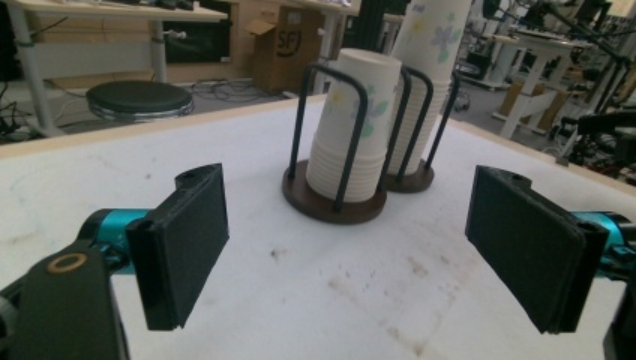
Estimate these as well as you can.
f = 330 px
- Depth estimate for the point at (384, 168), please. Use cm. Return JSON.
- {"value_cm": 32.0}
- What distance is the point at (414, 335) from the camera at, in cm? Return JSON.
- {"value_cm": 20.4}
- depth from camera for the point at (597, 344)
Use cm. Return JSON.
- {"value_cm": 22.4}
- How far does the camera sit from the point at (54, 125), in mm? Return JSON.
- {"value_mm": 1503}
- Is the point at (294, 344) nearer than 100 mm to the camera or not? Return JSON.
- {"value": false}
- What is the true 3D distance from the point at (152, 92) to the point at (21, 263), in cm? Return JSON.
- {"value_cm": 100.1}
